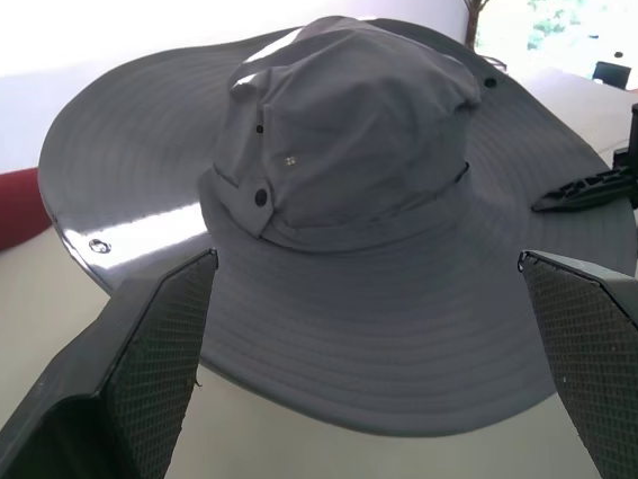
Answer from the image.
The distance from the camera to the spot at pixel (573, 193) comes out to 29.2 cm.
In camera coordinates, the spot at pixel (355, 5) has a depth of 89.5 cm.
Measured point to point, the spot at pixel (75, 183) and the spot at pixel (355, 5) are 84.6 cm apart.
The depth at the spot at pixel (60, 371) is 6.2 cm.
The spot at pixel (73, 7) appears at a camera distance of 67.7 cm.
